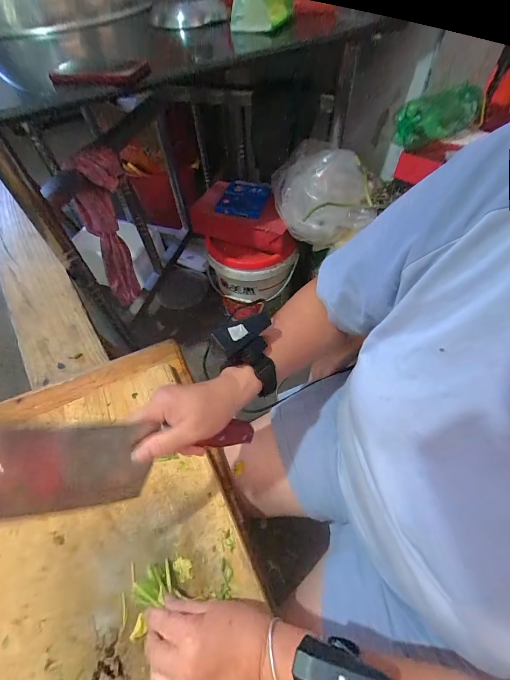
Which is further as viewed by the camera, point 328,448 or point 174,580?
point 328,448

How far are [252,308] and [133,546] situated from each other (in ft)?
2.57

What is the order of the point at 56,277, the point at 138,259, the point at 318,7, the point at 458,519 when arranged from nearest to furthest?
the point at 458,519 < the point at 318,7 < the point at 56,277 < the point at 138,259

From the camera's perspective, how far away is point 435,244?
0.24 metres

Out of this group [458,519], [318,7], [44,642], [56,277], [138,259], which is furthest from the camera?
[138,259]

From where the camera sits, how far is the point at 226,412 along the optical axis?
0.31 meters

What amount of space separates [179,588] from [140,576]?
50mm

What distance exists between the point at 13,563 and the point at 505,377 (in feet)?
1.79

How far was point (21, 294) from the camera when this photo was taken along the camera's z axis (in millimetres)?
705

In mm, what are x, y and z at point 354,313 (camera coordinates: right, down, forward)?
(112, -29, 352)

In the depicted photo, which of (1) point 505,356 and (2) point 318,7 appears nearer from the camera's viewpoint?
(1) point 505,356

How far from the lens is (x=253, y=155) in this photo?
3.231 feet

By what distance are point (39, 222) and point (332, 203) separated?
0.68 meters

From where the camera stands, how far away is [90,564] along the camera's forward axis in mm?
374

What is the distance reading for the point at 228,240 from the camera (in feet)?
3.11

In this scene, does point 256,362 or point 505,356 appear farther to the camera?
point 256,362

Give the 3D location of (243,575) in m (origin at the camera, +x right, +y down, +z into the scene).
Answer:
(-0.013, 0.274, 0.364)

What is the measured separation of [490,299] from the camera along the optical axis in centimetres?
20.9

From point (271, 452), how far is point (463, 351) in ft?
1.04

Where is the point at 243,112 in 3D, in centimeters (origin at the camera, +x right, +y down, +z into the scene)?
(-2.7, -55.4, 76.2)

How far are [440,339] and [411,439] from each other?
9.0 centimetres

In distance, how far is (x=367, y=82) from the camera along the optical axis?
77.9 centimetres

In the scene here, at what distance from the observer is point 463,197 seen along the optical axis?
22.6cm
